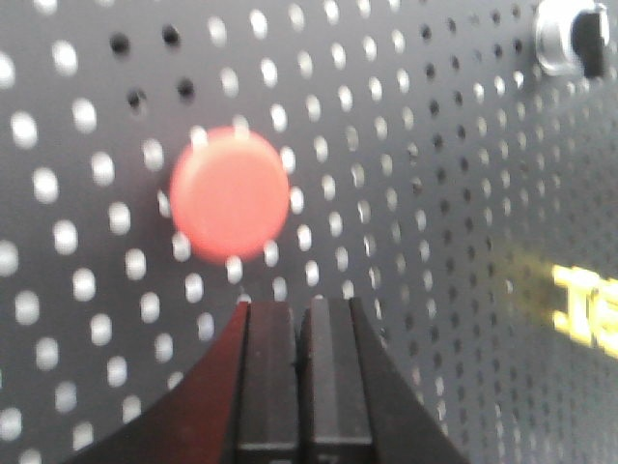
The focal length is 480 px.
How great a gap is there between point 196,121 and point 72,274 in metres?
0.063

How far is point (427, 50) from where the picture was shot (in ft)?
0.692

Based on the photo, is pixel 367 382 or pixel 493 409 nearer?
pixel 367 382

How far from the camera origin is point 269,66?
0.175 m

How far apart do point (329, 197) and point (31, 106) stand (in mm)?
109

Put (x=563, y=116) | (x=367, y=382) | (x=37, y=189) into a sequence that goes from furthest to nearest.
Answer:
(x=563, y=116) → (x=37, y=189) → (x=367, y=382)

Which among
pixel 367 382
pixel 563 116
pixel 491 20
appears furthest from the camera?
pixel 563 116

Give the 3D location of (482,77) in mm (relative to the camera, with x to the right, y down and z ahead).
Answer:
(88, -64, 230)

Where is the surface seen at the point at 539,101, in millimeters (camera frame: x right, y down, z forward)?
(129, -59, 257)

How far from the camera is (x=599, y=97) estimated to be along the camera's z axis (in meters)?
0.289

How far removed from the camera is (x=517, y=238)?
26.6 centimetres

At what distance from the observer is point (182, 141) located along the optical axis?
16.3 cm

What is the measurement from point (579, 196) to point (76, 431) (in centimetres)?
29.4

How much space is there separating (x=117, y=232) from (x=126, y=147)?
0.028 meters

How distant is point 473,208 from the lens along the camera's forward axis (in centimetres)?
24.3

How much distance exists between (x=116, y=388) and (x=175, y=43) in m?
0.117

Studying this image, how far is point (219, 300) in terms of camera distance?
17.5cm

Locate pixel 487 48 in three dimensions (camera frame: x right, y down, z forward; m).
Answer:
(0.090, -0.078, 0.230)

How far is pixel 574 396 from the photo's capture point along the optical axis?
1.089ft

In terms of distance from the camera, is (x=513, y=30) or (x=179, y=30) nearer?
(x=179, y=30)

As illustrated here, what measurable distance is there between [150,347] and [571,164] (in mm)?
256

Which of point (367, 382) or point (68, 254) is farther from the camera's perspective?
point (68, 254)

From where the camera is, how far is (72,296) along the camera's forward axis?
5.83 inches
